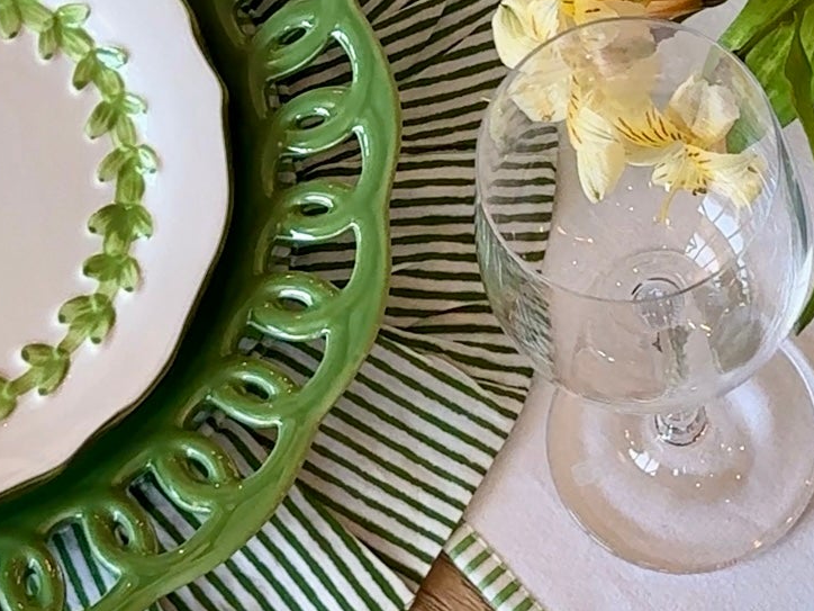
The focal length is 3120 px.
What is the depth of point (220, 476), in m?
0.867
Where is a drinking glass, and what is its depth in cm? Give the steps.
Position in the image: (654, 298)
Opposite edges: (590, 26), (715, 567)
Apparent size = sqrt((715 - 590)^2 + (567 - 26)^2) = 555 px
Real size ≈ 14.8 cm
Depth = focal length * real size / apparent size = 3120 * 14.8 / 555 = 83.2 cm
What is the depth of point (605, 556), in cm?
87.9
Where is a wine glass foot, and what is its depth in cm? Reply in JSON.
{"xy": [694, 469], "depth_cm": 88.8}
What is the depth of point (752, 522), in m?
0.877
